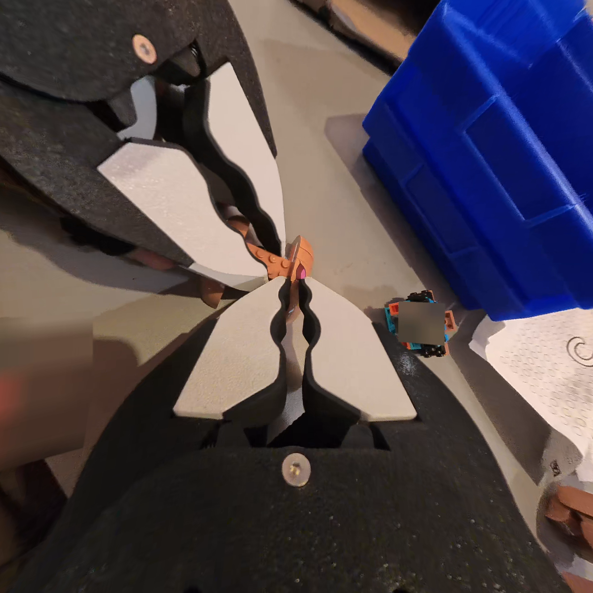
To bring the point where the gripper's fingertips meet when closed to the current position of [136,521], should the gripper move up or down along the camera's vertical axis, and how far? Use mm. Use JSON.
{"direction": "down", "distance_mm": 47}

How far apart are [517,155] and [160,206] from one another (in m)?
0.196

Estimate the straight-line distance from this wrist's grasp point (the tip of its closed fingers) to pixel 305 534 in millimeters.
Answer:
114

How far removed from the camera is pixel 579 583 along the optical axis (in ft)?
0.528

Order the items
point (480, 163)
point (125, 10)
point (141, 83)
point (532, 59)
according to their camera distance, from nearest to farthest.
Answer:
point (125, 10) → point (141, 83) → point (480, 163) → point (532, 59)

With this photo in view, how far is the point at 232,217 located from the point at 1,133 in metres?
0.095

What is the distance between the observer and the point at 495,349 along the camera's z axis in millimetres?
194

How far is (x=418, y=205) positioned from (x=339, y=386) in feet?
0.631

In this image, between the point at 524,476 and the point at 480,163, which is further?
the point at 524,476

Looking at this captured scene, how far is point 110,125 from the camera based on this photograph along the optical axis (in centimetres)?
7.6

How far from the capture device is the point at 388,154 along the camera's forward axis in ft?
0.688

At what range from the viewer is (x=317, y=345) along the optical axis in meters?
0.085

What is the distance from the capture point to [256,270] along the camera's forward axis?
0.126m

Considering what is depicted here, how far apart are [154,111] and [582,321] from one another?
1.222ft

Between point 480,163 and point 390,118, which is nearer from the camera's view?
point 480,163

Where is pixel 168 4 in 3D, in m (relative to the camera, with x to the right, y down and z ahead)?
(-0.037, -0.085, 0.073)

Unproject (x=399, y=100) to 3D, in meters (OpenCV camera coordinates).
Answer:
(0.081, -0.153, 0.194)

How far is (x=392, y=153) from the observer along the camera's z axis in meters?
0.207

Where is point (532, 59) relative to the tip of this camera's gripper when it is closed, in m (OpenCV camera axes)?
(0.271, -0.264, 0.141)

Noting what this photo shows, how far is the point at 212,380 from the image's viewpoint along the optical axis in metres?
0.072

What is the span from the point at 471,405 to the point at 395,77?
0.853 ft

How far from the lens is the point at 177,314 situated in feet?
0.447

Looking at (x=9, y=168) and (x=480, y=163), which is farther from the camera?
(x=480, y=163)

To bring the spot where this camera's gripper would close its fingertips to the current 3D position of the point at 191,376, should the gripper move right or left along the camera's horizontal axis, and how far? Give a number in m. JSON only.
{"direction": "left", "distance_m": 0.030}

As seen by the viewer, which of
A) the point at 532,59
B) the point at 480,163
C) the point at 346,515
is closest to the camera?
the point at 346,515

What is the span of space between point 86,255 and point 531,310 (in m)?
0.287

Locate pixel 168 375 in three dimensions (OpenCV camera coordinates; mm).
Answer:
(-37, 23, 73)
